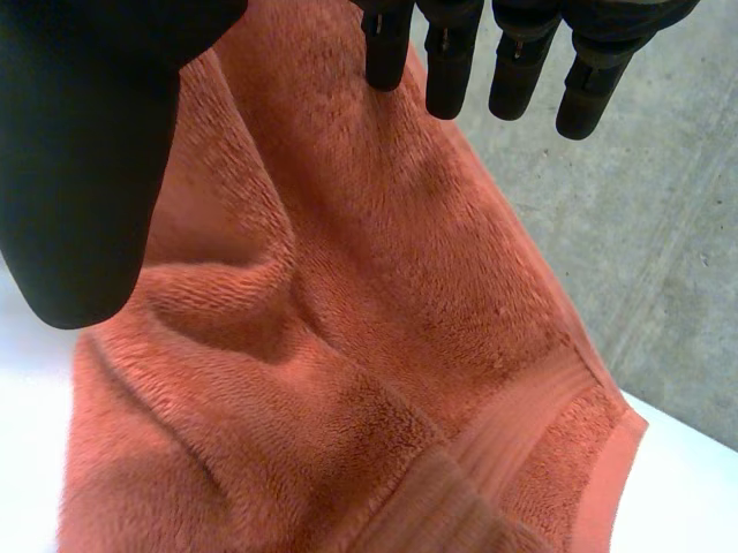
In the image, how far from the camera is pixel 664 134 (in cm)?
45.0

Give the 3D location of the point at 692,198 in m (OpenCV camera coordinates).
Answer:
(0.314, -0.071, 0.431)

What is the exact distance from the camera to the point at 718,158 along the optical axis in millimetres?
419

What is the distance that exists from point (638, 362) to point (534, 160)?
9.90 inches

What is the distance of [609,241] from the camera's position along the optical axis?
48.1 centimetres

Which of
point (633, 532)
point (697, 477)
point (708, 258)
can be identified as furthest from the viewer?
point (708, 258)

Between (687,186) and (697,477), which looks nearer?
(697,477)

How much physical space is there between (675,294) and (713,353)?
0.061 metres

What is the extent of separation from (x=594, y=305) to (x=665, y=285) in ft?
0.229

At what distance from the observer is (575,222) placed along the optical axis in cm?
50.5

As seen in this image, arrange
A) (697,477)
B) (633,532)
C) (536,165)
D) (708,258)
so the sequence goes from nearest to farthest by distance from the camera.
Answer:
(633,532) → (697,477) → (708,258) → (536,165)

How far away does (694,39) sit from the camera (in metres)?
0.437

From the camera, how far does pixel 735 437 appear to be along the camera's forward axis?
1.317ft

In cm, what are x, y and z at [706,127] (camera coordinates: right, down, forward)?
(32.4, -13.8, 42.7)

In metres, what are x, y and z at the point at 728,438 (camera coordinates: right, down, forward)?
(0.326, 0.149, 0.404)

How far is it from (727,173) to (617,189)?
9.2cm

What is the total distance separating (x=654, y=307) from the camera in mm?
449

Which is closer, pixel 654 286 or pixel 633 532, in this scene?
pixel 633 532

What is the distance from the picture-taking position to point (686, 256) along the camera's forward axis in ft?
1.420

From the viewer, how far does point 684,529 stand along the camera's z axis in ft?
0.883

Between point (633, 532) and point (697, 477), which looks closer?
point (633, 532)

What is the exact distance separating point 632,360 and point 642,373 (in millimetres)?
16

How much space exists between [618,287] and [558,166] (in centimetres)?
15.2
